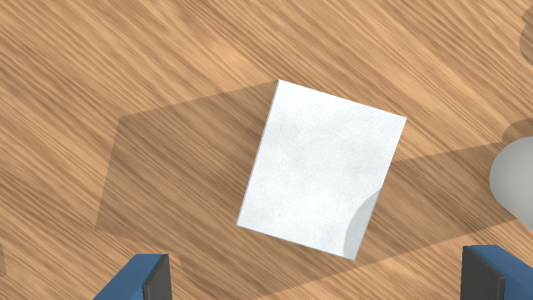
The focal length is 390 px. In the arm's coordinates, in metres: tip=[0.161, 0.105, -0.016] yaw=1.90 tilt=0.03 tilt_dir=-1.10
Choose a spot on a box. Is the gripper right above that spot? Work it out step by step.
Box: pixel (319, 169)
Going straight down, the gripper lands at: (302, 198)
Gap right in the image: about 0.008 m
Gap up in the image: about 0.015 m
Image right, in the arm's axes = (cos(yaw), sin(yaw)) = (cos(1.90), sin(1.90)) = (-0.323, 0.946)
Image up, in the arm's axes = (-sin(yaw), cos(yaw)) = (-0.946, -0.323)
Move = gap right * image right + gap up * image up = 0.008 * (-0.323, 0.946) + 0.015 * (-0.946, -0.323) = (-0.017, 0.003) m
Target = tip + move = (0.161, 0.105) + (-0.017, 0.003) = (0.144, 0.108) m
Distance to move = sqrt((-0.017)^2 + 0.003^2) = 0.017 m
Lined up (within 0.02 m)? 0.017 < 0.02, so yes
